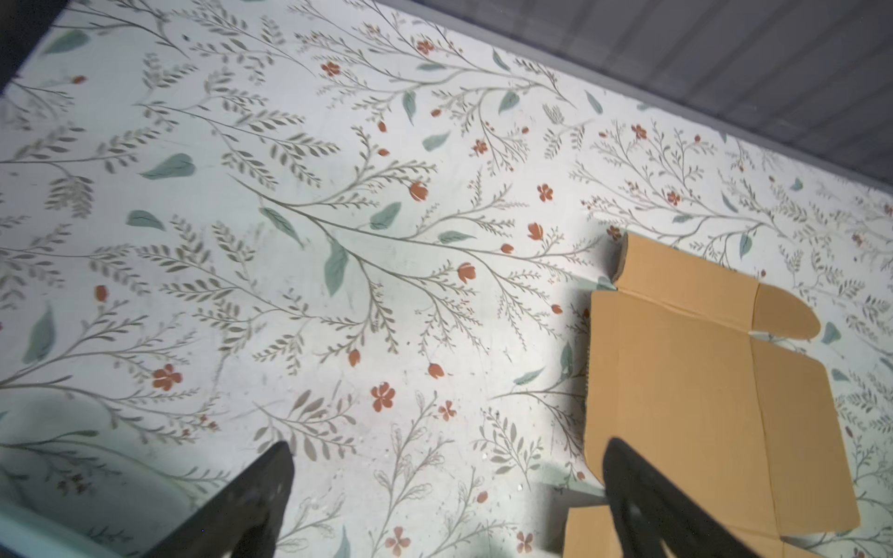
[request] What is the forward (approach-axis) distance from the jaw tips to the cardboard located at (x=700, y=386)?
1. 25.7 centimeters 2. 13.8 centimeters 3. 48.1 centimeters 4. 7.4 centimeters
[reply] 2.
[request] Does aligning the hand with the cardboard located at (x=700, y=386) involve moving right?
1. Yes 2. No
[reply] 1.
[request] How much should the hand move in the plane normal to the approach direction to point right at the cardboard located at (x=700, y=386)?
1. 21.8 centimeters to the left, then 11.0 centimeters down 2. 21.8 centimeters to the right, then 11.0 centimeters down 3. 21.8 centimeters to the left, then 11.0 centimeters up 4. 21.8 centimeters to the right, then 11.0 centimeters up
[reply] 2.
